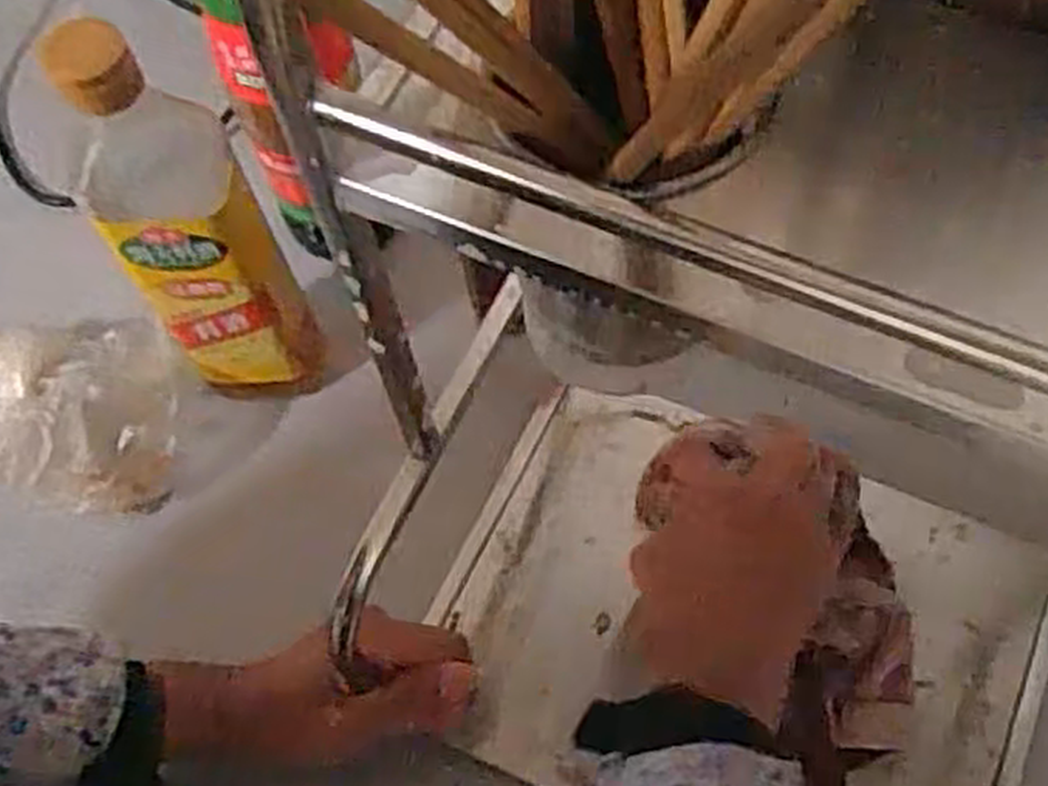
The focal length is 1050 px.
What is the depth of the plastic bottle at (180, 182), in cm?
49.3
